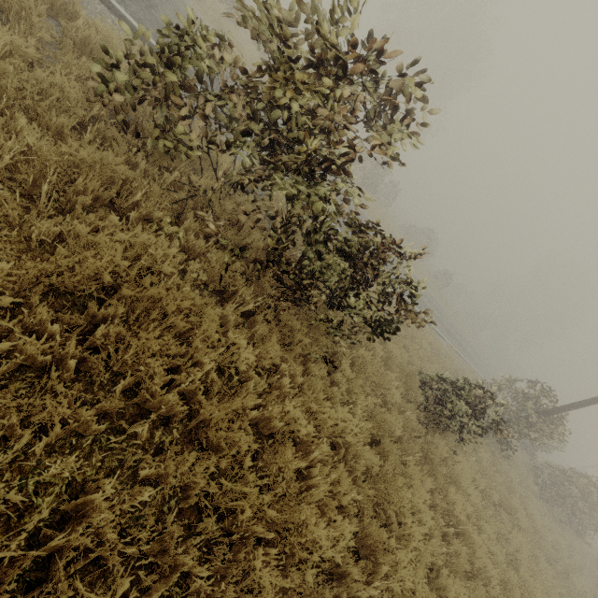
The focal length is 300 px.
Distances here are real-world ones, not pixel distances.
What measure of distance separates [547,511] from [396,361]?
54.0 feet

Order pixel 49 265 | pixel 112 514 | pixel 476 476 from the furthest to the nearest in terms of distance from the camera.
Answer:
pixel 476 476, pixel 49 265, pixel 112 514

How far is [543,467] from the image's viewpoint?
1736 centimetres

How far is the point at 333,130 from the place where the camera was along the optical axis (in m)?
2.85

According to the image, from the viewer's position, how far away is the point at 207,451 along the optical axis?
3053 millimetres

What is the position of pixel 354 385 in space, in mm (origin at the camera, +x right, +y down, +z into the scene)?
(1073, 1669, 5773)

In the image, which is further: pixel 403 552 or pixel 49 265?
pixel 403 552

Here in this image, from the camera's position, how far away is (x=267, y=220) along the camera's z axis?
6.99 metres

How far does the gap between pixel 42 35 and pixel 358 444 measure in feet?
22.8

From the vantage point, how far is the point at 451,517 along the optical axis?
626cm

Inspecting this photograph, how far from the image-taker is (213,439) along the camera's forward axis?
121 inches

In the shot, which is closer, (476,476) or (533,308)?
(476,476)

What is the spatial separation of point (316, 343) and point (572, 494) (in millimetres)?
19837

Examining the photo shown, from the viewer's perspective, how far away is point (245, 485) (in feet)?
10.5

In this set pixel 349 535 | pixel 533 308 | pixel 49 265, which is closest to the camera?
pixel 49 265

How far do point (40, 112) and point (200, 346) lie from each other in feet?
9.99

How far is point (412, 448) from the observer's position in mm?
6270

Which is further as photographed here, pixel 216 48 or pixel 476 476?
pixel 476 476

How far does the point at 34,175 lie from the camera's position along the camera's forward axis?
290cm

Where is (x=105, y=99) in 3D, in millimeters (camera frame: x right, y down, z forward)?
(-2306, -2373, 3557)

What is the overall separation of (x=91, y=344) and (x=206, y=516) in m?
1.91
